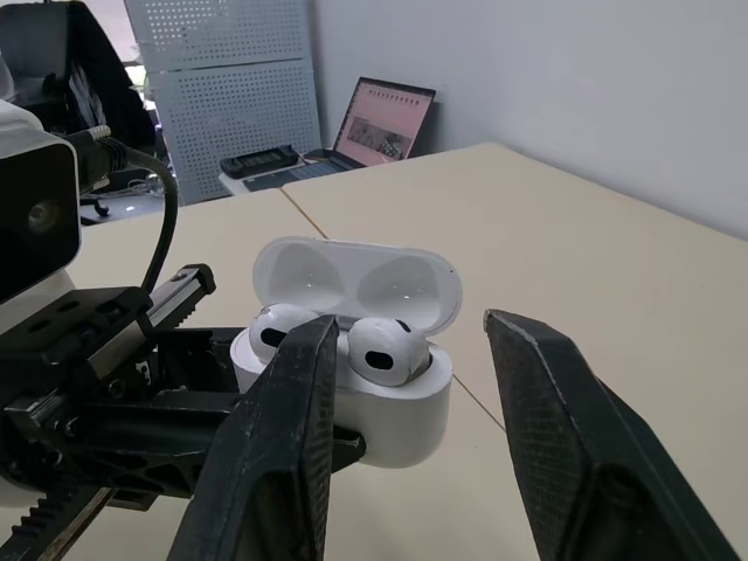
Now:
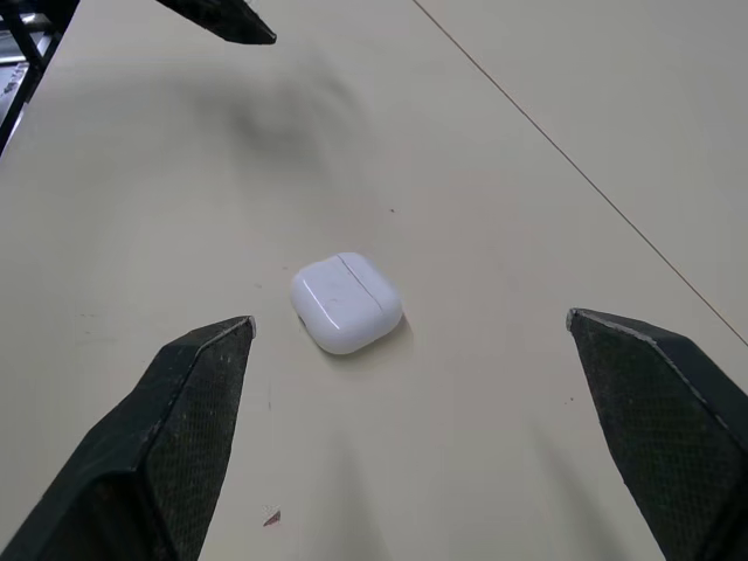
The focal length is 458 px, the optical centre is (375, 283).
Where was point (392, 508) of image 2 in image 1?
out of view
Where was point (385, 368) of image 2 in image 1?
out of view
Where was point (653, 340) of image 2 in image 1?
on the gripper
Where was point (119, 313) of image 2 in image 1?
out of view
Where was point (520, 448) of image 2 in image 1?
out of view
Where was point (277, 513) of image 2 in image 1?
out of view
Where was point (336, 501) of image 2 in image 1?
out of view
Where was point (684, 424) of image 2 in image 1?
on the gripper
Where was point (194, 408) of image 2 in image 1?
on the gripper
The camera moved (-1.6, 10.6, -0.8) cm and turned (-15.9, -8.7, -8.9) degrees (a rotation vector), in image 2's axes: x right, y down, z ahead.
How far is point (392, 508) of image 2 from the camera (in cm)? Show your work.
Same point in image 1: out of view, so can't triangulate
Depth by eye ≈ 16.2 cm
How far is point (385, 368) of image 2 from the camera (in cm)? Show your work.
Same point in image 1: out of view, so can't triangulate
Depth by eye ≈ 20.4 cm
